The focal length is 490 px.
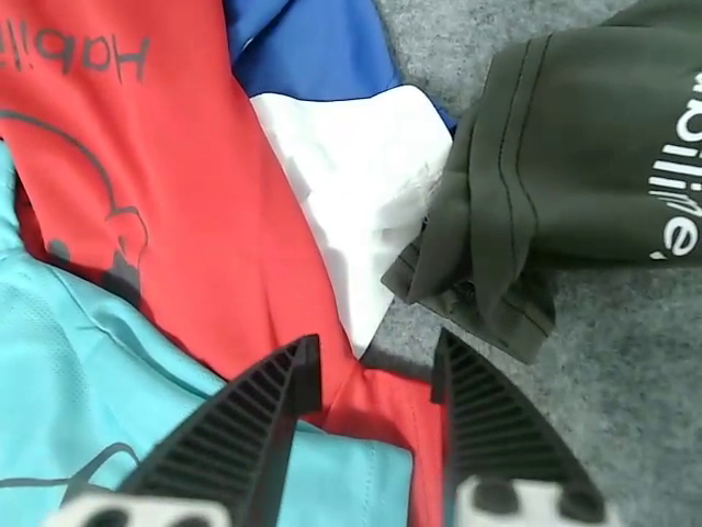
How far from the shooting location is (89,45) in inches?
7.11

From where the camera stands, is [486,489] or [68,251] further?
[68,251]

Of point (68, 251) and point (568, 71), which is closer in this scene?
point (568, 71)

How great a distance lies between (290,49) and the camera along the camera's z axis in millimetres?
203

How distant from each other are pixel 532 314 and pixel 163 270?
5.31 inches

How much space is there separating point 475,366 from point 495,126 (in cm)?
9.8

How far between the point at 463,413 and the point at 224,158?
0.117 metres

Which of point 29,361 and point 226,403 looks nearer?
point 226,403

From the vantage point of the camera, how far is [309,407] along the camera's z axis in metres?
0.122

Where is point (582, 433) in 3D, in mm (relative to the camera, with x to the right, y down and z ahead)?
(93, 67, 198)

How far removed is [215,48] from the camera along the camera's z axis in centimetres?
17.6

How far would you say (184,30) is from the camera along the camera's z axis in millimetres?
177

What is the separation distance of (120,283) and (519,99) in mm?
164

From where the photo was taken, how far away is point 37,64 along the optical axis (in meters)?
0.182

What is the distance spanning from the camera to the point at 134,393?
6.90 inches

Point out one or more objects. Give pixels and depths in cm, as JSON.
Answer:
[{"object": "teal shirt", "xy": [66, 407], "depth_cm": 18.8}, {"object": "red shirt", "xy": [142, 187], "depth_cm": 18.0}]

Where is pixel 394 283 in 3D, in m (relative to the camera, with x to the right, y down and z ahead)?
(0.018, 0.008, 0.193)

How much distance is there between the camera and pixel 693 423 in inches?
7.56
